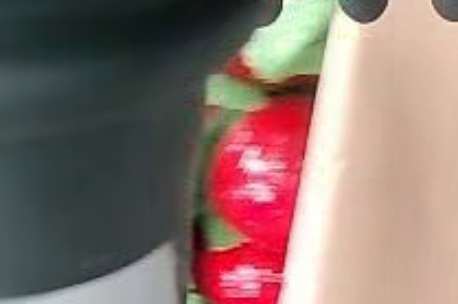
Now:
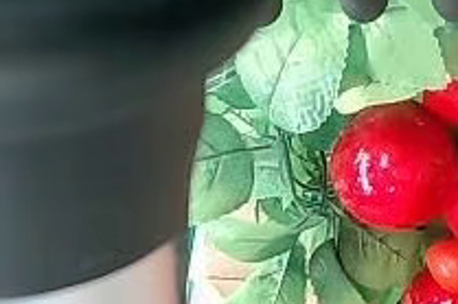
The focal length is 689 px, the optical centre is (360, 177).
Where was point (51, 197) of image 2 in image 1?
on the gripper
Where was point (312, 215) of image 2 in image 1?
out of view
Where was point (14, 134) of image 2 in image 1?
on the gripper
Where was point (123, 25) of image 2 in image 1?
on the gripper
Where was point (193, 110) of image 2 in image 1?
on the gripper
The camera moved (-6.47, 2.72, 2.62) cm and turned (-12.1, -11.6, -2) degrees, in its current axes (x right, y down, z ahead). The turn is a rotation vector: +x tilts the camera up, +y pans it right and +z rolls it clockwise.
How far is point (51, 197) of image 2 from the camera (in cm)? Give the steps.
Same point in image 1: it moves with the camera, so can't triangulate
Depth ≈ 5.4 cm
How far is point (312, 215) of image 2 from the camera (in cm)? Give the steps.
Same point in image 1: out of view, so can't triangulate
Depth ≈ 29.4 cm
